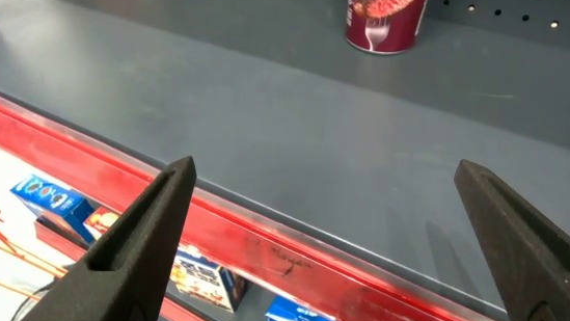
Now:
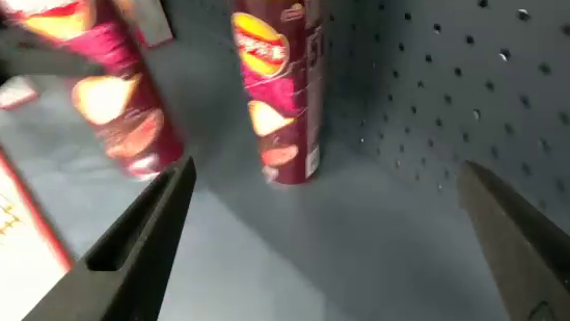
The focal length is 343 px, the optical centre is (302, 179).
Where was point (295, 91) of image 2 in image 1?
out of view
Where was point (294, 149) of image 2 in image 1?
out of view
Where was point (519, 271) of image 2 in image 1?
on the gripper
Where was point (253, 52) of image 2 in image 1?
out of view
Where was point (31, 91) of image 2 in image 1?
out of view
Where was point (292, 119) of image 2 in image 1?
out of view
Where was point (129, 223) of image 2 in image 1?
on the gripper
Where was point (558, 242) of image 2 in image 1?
on the gripper
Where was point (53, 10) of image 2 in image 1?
out of view
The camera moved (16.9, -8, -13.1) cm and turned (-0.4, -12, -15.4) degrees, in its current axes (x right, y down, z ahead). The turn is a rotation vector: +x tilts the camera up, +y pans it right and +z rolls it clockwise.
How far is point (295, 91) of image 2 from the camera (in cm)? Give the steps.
Match in image 1: out of view, so can't triangulate
Estimated depth ≈ 27.2 cm
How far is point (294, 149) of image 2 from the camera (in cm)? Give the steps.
Match in image 1: out of view, so can't triangulate
Estimated depth ≈ 32.3 cm
